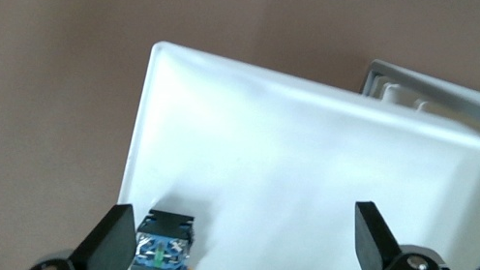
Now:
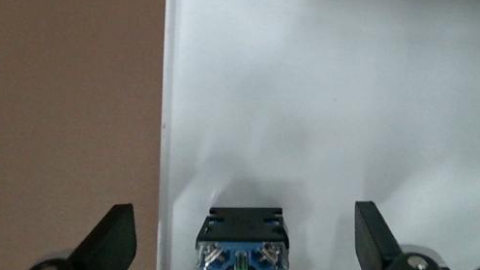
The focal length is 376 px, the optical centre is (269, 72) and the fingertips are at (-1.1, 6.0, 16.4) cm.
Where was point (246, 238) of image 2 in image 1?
[166, 234]
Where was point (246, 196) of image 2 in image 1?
[173, 206]
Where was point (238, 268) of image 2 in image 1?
[158, 250]
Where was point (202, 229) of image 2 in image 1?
[141, 224]
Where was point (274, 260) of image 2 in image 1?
[179, 249]
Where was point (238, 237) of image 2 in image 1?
[161, 233]
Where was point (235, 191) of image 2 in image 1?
[167, 202]
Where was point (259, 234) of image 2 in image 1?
[175, 233]
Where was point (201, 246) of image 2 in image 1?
[139, 234]
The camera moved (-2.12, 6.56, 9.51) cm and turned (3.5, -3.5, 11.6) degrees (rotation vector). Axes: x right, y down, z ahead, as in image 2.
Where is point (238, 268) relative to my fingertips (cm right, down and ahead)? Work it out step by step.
Match in image 1: (158, 250)
Lens distortion: small, but the shift is too small to rely on once the turn is undone
Estimated depth ≈ 17.2 cm
Right of the camera = (x - centre x) * depth / focal length = (238 - 269) * 17.2 / 376 = -1.4 cm
Down from the camera = (y - centre y) * depth / focal length = (268 - 72) * 17.2 / 376 = 9.0 cm
Offset = (right, down, depth) - fingertips = (-1.4, 9.0, 17.2) - (-1.1, 6.0, 16.4) = (-0.3, 3.0, 0.8) cm
Is that point where the fingertips would close? no
